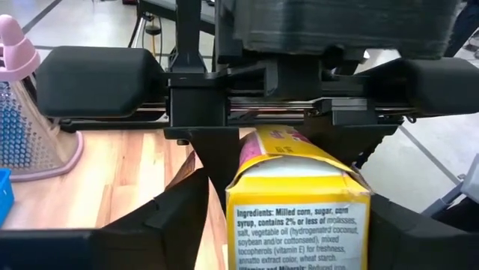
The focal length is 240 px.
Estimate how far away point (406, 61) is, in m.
0.110
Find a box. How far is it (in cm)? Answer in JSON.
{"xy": [298, 199], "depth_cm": 6.7}
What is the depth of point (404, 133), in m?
2.191
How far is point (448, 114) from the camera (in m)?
0.107
